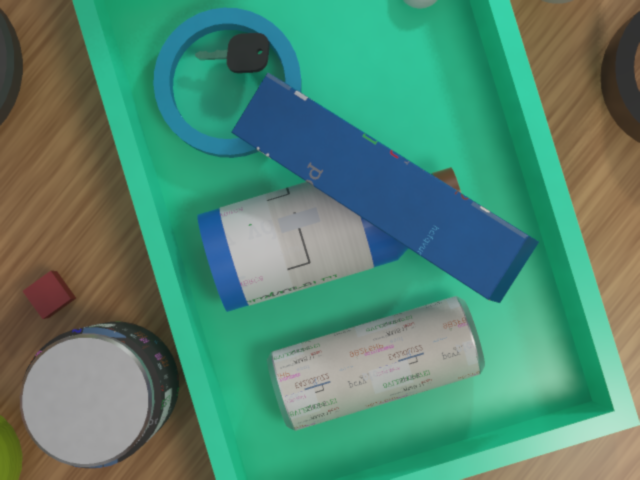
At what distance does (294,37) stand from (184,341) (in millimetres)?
223

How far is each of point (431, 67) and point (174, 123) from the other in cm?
17.6

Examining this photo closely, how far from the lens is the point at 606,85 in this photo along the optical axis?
0.934 metres

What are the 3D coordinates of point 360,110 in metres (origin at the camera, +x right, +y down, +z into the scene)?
(0.027, -0.087, 0.948)

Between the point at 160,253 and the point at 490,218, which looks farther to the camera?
the point at 160,253

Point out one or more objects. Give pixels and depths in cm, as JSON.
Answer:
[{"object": "key", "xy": [242, 53], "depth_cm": 92.0}, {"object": "box", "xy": [385, 189], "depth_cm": 83.9}]

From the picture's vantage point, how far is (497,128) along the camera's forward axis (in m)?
0.948

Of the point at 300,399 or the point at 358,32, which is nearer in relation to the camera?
the point at 300,399

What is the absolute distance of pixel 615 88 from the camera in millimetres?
911

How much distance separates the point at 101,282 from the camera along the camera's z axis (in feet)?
3.109

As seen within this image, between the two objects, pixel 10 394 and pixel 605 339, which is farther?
pixel 10 394

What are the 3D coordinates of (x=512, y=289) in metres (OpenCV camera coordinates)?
(0.129, 0.033, 0.945)

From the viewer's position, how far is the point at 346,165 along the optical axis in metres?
0.848

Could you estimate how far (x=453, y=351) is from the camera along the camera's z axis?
891 millimetres

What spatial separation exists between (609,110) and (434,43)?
0.126 meters

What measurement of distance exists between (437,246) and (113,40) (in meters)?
0.267

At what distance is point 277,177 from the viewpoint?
947 mm

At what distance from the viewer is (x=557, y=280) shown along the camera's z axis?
93.7 cm
